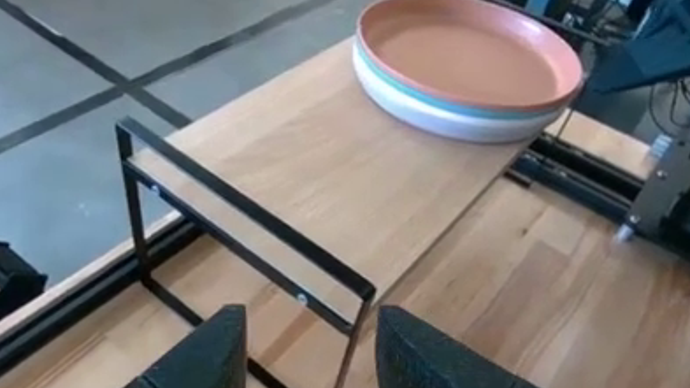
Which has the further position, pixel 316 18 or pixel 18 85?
pixel 316 18

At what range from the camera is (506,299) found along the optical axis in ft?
1.824

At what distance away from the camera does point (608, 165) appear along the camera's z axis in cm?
71.5

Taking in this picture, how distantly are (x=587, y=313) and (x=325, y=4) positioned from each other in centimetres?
273.1

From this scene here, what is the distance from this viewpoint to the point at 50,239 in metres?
1.564

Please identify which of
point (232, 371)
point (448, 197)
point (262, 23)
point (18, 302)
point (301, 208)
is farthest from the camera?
point (262, 23)

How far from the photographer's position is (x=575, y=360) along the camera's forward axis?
51.6cm

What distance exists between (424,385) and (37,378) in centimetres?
41.8

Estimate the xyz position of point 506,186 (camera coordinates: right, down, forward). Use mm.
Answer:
(182, -7, 686)

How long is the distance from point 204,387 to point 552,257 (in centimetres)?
58.8

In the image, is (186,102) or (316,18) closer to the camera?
(186,102)

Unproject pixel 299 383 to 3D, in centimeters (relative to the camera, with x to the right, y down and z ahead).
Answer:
(-3.7, 15.2, 44.6)

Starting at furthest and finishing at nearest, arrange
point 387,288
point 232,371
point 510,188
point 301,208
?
point 510,188 → point 301,208 → point 387,288 → point 232,371

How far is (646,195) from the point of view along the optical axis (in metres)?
0.674

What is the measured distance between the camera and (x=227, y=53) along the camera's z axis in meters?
2.517

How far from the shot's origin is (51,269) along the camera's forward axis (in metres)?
1.481

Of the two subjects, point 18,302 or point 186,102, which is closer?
point 18,302

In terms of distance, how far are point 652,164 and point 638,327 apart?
26.6cm

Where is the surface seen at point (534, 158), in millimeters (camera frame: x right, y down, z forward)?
(219, -40, 709)

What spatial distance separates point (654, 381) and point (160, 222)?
46.0 cm

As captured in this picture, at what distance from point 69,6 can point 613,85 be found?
9.092 ft

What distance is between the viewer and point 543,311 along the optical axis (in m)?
0.553

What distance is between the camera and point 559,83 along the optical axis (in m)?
0.506
